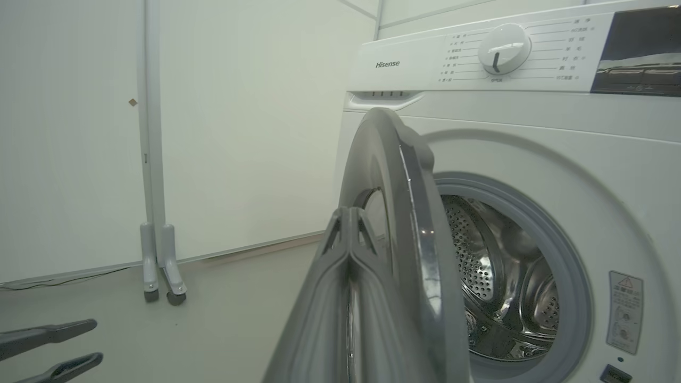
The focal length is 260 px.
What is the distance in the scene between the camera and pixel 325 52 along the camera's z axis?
1110 mm

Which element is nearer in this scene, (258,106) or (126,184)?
(126,184)

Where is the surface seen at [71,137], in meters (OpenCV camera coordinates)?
(-0.770, -0.221, 0.719)

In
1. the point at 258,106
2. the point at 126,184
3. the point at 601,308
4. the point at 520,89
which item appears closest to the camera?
the point at 601,308

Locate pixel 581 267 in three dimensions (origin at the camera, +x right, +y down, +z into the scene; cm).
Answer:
(25.6, 5.7, 26.4)

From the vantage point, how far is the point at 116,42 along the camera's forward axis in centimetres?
73.2

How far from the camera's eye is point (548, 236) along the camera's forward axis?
286 millimetres

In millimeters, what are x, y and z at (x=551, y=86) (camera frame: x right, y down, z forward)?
(240, -143, 281)

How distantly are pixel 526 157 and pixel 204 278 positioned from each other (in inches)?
41.77

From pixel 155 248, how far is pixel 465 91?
3.411ft

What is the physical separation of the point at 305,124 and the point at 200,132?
1.377 ft

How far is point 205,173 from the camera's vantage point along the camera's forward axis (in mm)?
917

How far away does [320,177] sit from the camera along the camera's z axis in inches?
48.21

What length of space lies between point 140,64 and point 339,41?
2.526 ft

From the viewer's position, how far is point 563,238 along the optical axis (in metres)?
0.275

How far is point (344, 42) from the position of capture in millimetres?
1111

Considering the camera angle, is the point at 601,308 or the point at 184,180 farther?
the point at 184,180

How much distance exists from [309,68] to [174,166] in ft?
2.167

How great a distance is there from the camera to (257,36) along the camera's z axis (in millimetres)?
927

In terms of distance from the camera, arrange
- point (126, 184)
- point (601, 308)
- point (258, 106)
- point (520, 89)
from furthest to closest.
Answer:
1. point (258, 106)
2. point (126, 184)
3. point (520, 89)
4. point (601, 308)

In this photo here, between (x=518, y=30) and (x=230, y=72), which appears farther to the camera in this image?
(x=230, y=72)

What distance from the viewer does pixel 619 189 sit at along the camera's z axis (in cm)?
23.2

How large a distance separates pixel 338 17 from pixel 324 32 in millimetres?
96
